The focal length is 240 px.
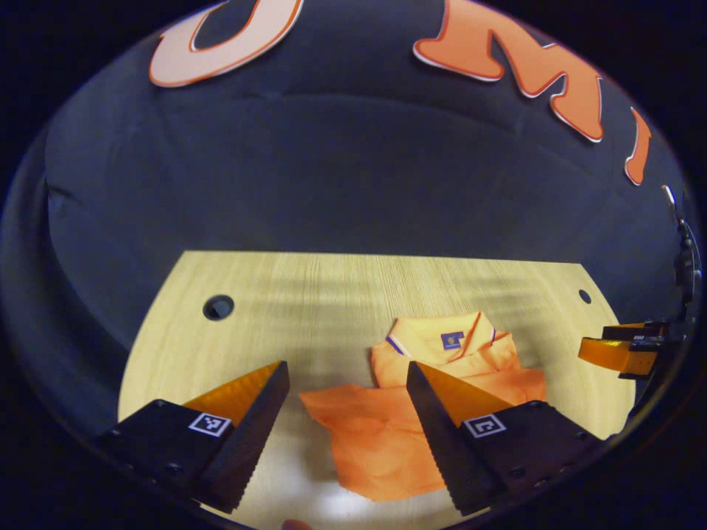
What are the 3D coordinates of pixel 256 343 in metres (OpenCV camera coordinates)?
(-0.117, 0.107, 0.254)

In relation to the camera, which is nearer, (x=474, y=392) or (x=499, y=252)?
(x=474, y=392)

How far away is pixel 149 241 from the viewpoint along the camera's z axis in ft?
1.226

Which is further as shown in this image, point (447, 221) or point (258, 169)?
point (447, 221)

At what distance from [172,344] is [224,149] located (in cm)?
32.1

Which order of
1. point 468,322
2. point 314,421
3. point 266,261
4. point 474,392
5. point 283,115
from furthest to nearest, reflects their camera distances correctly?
point 266,261 > point 468,322 > point 283,115 > point 314,421 > point 474,392

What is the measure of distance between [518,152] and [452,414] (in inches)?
15.74

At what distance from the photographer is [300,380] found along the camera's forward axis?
22.5 cm

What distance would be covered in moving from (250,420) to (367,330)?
0.218 meters

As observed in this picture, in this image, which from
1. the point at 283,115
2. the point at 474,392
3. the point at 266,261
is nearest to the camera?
the point at 474,392

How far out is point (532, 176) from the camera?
28.5 cm

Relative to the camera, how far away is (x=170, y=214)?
339 millimetres

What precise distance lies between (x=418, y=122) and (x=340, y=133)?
0.118 metres

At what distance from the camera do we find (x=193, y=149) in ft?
0.840

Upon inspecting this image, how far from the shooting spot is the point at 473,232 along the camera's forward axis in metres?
0.417

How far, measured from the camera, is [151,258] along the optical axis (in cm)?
39.8

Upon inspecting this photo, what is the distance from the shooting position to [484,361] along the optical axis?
25.7 cm

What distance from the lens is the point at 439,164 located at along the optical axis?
1.083ft

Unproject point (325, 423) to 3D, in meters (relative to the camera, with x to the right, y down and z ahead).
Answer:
(-0.028, 0.187, 0.192)

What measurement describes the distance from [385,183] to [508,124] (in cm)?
23.7

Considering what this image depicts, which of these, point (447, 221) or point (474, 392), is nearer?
point (474, 392)

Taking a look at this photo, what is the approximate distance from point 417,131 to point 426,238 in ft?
0.726

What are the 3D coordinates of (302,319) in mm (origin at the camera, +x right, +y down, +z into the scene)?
(-66, 80, 290)
